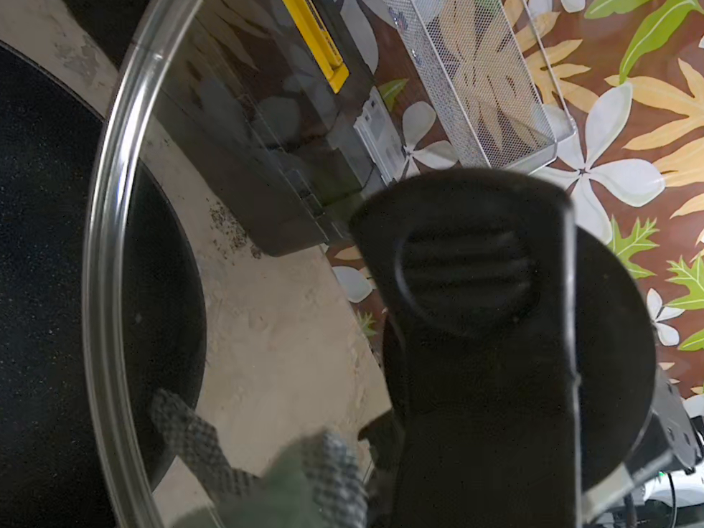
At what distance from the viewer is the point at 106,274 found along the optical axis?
0.626 feet

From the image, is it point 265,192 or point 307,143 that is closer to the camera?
point 307,143

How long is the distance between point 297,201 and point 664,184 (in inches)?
19.86

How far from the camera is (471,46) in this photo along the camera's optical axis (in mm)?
655

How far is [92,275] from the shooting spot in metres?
0.191

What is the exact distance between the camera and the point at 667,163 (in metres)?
0.599

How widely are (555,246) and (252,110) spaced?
1.710 feet

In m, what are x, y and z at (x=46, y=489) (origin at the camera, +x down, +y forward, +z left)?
(0.136, 0.371, 0.186)

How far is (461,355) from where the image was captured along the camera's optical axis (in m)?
0.081

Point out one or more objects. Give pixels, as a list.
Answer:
- cloth (280,511)

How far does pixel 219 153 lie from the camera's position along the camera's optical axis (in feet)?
1.952

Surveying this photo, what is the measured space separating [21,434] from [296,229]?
0.319 meters

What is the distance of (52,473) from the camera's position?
379 mm

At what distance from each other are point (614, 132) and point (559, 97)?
0.301 feet

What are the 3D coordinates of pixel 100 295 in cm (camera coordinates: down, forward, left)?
(1.0, 19.1, 8.0)

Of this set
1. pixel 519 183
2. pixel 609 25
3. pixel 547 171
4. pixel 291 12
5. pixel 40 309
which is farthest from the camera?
pixel 547 171

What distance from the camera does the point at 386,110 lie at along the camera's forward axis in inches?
26.18

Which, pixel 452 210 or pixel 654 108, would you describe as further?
pixel 654 108
